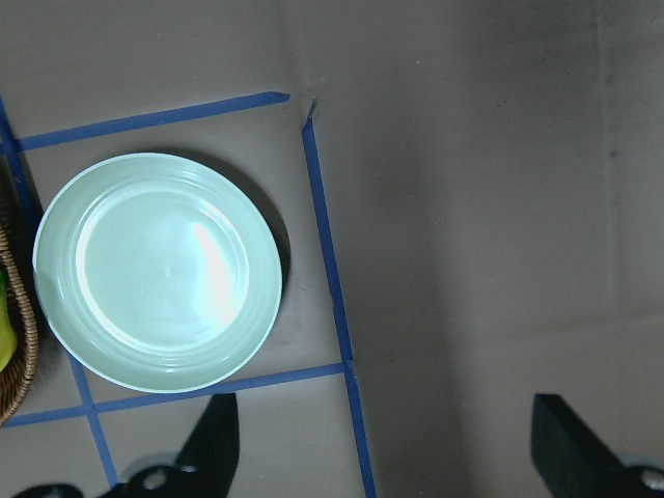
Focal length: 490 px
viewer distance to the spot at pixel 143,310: 16.4 inches.
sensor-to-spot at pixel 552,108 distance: 15.3 inches.
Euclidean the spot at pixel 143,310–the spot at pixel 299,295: 5.3 inches.
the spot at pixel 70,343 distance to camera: 15.8 inches.
